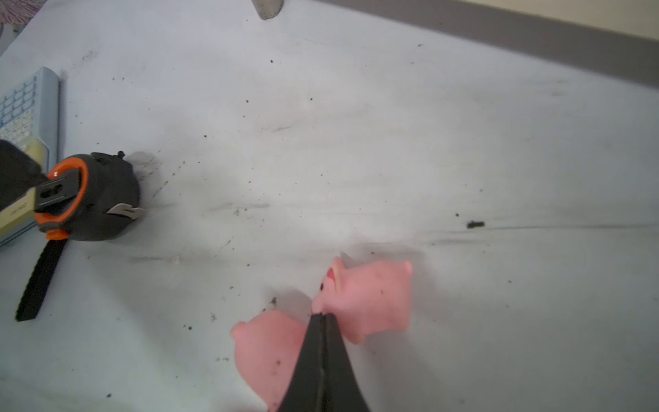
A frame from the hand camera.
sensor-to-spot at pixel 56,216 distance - 0.145 m
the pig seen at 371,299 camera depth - 0.097 m
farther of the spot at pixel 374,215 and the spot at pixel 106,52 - The spot at pixel 106,52
